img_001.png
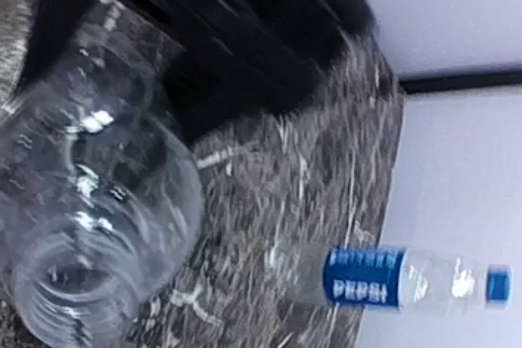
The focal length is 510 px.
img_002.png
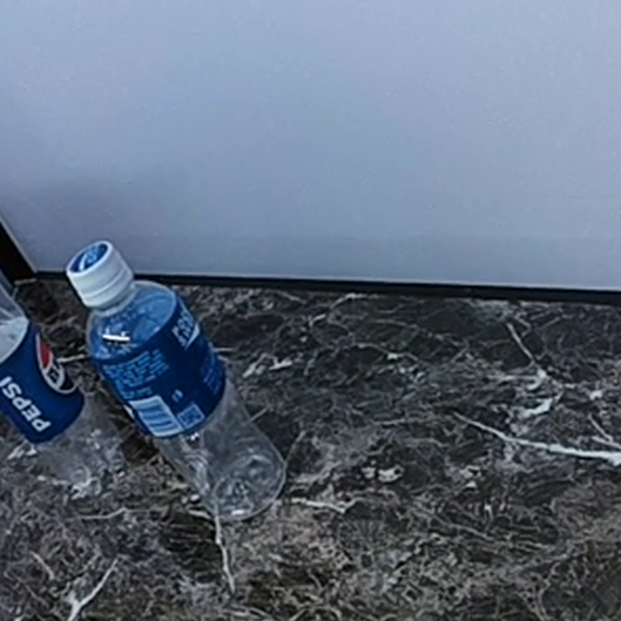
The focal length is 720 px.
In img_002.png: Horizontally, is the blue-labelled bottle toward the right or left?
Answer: left
